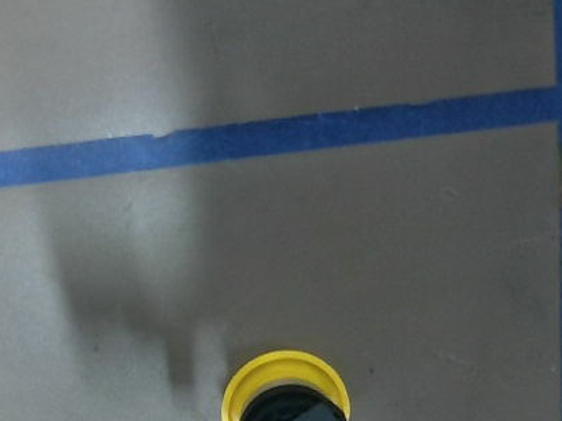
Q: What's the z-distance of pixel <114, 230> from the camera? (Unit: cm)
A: Its depth is about 18.0 cm.
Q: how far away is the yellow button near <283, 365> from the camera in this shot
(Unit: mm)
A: The camera is 188 mm from the yellow button near <283, 365>.
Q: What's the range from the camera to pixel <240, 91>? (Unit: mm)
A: Roughly 178 mm from the viewpoint.
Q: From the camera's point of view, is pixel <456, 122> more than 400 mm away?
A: No
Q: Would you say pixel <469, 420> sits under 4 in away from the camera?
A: No
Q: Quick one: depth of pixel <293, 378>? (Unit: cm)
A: It's about 18.4 cm away.
